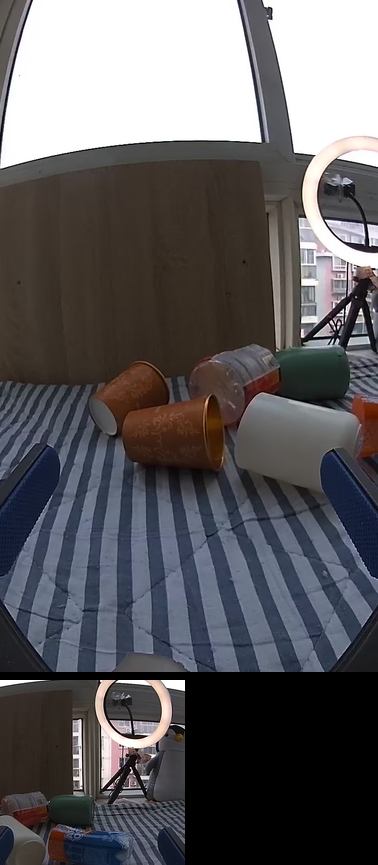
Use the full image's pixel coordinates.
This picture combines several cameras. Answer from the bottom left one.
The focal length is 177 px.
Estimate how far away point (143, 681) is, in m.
0.434
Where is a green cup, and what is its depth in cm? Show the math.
Pixel: (71, 808)
Endpoints: (49, 810), (94, 810)
Apparent size = 94 - 49 = 45 px
Real size ≈ 11.2 cm
Distance from the camera = focal length · real size / apparent size = 177 · 11.2 / 45 = 44.1 cm
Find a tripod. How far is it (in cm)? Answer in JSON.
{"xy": [126, 773], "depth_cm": 57.1}
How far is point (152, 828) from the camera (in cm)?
39.0
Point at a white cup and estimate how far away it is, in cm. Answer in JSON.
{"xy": [19, 846], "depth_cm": 22.8}
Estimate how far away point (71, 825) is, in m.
0.428
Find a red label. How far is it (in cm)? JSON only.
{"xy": [26, 807], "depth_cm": 37.8}
